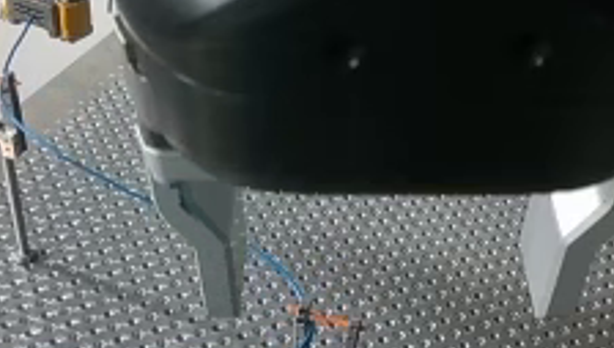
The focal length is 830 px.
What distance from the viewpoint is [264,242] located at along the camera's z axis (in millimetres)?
709

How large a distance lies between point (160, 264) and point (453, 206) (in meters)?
0.277

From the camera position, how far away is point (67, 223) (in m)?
0.707

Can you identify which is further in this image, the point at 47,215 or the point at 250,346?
the point at 47,215

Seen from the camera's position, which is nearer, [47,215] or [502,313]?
[502,313]

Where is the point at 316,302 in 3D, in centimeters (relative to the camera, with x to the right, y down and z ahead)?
(0.8, 10.3, 65.9)

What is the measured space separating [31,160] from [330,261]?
0.969ft

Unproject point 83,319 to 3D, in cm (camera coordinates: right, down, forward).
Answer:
(-16.7, 10.9, 61.9)

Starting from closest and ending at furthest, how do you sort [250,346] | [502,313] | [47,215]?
[250,346]
[502,313]
[47,215]

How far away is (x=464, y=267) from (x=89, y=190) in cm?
33.7

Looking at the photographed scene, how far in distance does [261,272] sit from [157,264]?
0.085 metres

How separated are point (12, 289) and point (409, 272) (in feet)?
1.040

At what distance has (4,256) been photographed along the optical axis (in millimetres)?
669

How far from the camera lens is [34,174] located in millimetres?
759

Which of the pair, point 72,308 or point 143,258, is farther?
point 143,258

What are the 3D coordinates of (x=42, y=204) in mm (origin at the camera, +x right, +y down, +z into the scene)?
(-228, 26, 724)

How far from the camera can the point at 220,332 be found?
0.620 meters

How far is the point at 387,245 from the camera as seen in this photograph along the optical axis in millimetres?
722

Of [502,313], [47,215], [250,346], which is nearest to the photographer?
[250,346]

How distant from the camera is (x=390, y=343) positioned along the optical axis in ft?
2.055

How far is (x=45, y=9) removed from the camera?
656 millimetres

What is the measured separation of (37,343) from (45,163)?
0.225 metres

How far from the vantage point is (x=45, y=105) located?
2.799 ft
